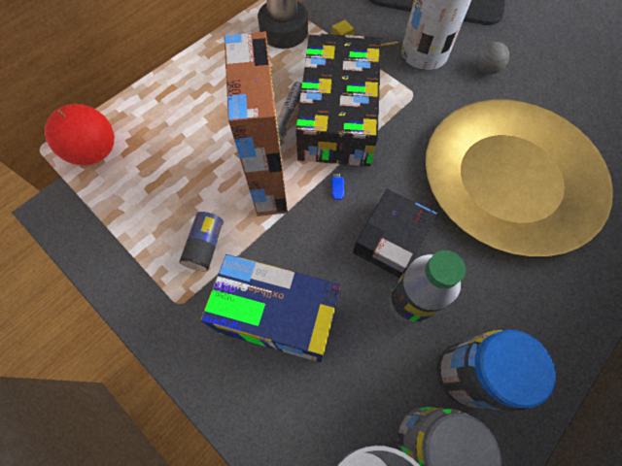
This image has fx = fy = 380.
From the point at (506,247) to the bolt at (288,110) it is 321 millimetres.
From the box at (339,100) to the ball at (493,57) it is 243 millimetres.
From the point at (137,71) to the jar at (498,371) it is 947 millimetres.
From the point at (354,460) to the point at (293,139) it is 382 millimetres.
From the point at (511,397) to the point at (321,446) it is 186 millimetres.
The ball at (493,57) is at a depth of 529 millimetres.
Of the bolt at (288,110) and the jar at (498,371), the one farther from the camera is the bolt.
